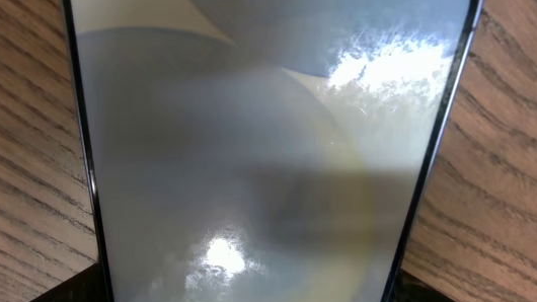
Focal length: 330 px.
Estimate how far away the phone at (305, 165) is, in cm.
7.9
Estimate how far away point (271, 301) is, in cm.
8.8
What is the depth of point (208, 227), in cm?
8.1
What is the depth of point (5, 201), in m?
0.086
